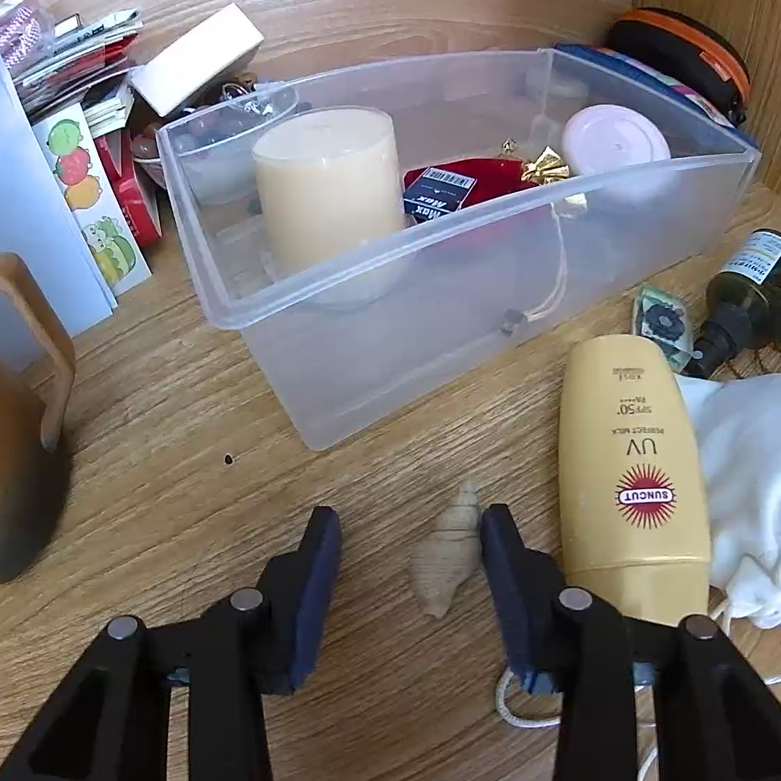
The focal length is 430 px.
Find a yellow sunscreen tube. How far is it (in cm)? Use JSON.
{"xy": [630, 476], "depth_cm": 10.8}
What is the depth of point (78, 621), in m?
0.10
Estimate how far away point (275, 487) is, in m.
0.14
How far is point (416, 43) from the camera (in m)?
0.26
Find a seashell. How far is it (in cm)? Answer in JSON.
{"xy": [445, 556], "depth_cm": 11.7}
